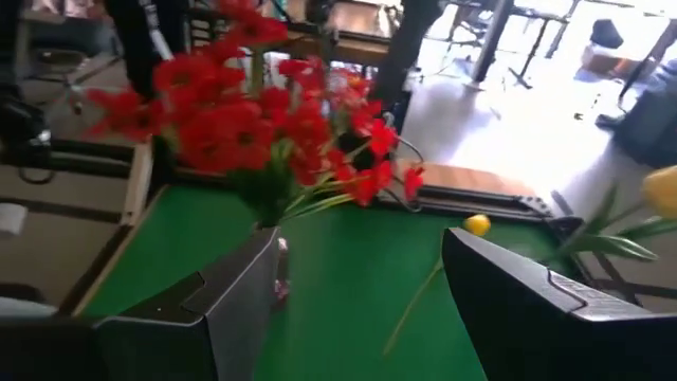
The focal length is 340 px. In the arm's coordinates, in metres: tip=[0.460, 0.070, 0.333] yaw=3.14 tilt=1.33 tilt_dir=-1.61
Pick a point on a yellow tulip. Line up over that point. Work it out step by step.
Yellow tulip: pixel (659, 188)
Where the gripper would land: below the image
Error right in the image ≈ 0.232 m
Error up in the image ≈ 0.123 m
Image right, in the arm's axes = (cos(yaw), sin(yaw)) = (cos(3.14), sin(3.14)) = (-1.000, 0.002)
Image up, in the arm's axes = (-sin(yaw), cos(yaw)) = (-0.002, -1.000)
Move = error right × image right + error up × image up = 0.232 × (-1.000, 0.002) + 0.123 × (-0.002, -1.000) = (-0.232, -0.123) m
Goal = tip + move = (0.460, 0.070) + (-0.232, -0.123) = (0.228, -0.053) m
Length of the move = √((-0.232)² + (-0.123)²) = 0.263 m
Lined up already (within 0.02 m)? 0.263 ≥ 0.02, so no
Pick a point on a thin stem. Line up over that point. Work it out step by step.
Thin stem: pixel (400, 324)
Where the gripper would land: below the image
Error right in the image ≈ 0.119 m
Error up in the image ≈ 0.196 m
Image right, in the arm's axes = (cos(yaw), sin(yaw)) = (cos(3.14), sin(3.14)) = (-1.000, 0.002)
Image up, in the arm's axes = (-sin(yaw), cos(yaw)) = (-0.002, -1.000)
Move = error right × image right + error up × image up = 0.119 × (-1.000, 0.002) + 0.196 × (-0.002, -1.000) = (-0.119, -0.196) m
Goal = tip + move = (0.460, 0.070) + (-0.119, -0.196) = (0.341, -0.126) m
Length of the move = √((-0.119)² + (-0.196)²) = 0.229 m
Lined up already (within 0.02 m)? 0.229 ≥ 0.02, so no
